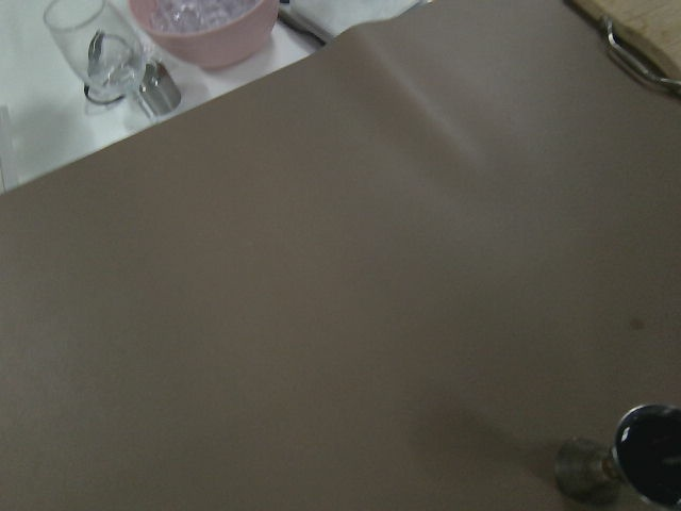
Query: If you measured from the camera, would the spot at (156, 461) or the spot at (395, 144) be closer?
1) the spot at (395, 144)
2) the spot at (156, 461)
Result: 2
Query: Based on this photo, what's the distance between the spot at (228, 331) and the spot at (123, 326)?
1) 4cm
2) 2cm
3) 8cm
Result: 3
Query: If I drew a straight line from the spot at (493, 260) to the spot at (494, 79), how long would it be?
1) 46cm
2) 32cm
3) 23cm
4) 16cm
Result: 4
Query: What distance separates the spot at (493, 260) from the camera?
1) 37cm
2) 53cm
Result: 1
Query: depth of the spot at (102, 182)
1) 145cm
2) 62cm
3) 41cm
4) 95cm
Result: 3
